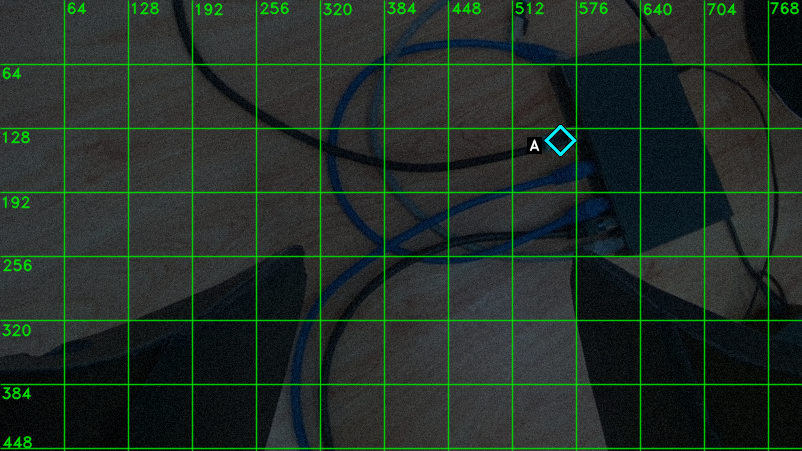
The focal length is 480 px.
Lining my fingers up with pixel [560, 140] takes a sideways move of 0.092 meters to the right.
